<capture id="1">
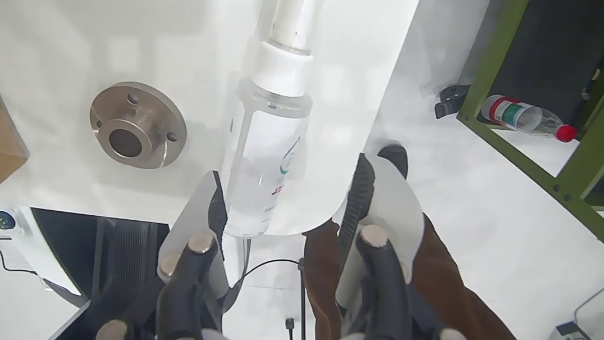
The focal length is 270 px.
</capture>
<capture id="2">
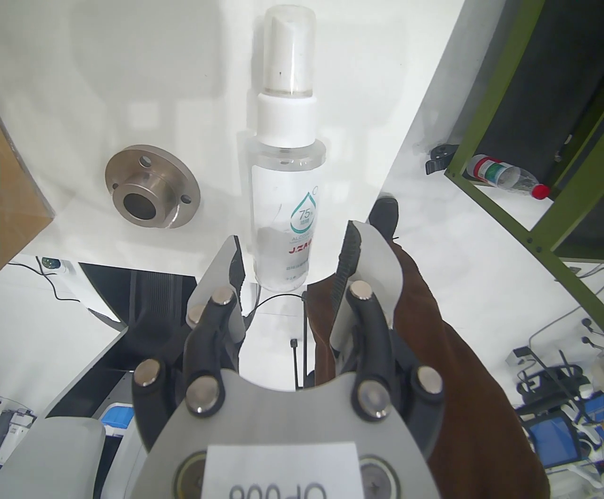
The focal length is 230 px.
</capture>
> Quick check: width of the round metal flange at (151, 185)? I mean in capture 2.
0.057 metres
